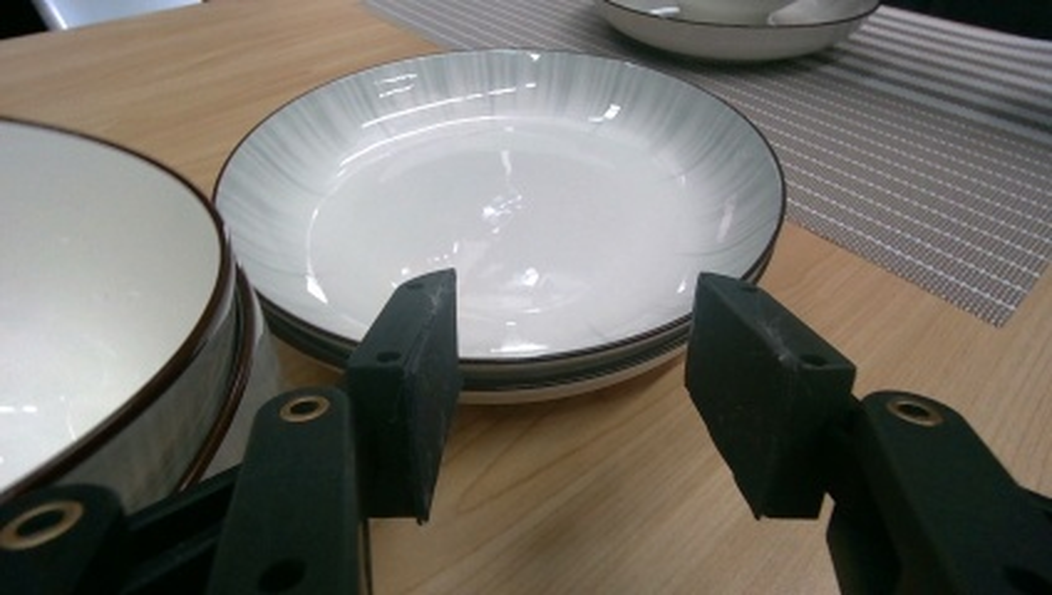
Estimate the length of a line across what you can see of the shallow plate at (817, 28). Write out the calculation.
Physical size ≈ 12.9 cm
Edge pixels: (621, 30), (854, 30)
Size in the image = 854 - 621 = 233 px
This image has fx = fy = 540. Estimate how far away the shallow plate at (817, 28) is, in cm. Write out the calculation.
Distance = focal length · physical size / size in the image = 540 · 12.9 / 233 = 29.9 cm
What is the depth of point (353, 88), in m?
0.22
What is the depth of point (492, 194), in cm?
21.3
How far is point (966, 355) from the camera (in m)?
0.17
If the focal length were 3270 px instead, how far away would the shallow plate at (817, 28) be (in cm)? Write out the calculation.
Distance = focal length · physical size / size in the image = 3270 · 12.9 / 233 = 181.0 cm
